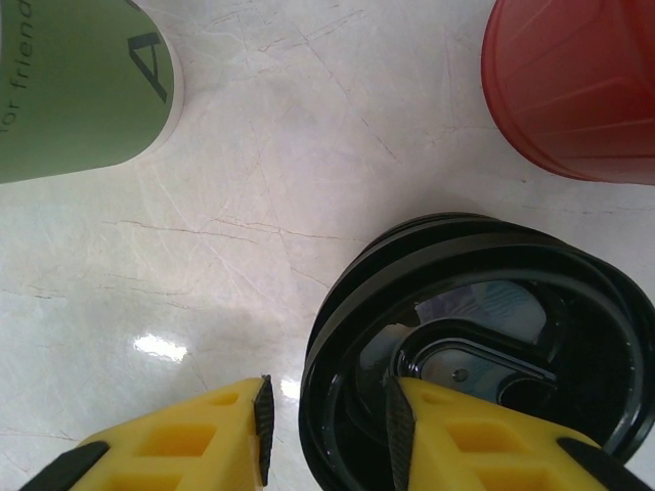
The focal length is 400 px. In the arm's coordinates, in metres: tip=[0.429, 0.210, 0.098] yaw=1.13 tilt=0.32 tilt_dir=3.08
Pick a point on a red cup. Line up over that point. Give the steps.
Red cup: at (583, 82)
Where the gripper would land: (329, 396)
Error right in the picture ≈ 0.055 m
Error up in the picture ≈ 0.070 m
Picture right, in the arm's axes = (cos(yaw), sin(yaw)) = (cos(1.13), sin(1.13)) = (0.427, 0.904)
Picture up, in the arm's axes = (-sin(yaw), cos(yaw)) = (-0.904, 0.427)
Move = error right × picture right + error up × picture up = 0.055 × (0.427, 0.904) + 0.070 × (-0.904, 0.427) = (-0.040, 0.080) m
Goal = tip + move = (0.429, 0.210) + (-0.040, 0.080) = (0.389, 0.290) m
Distance to move = √((-0.040)² + 0.080²) = 0.089 m
Already lined up (within 0.02 m)? 0.089 ≥ 0.02, so no
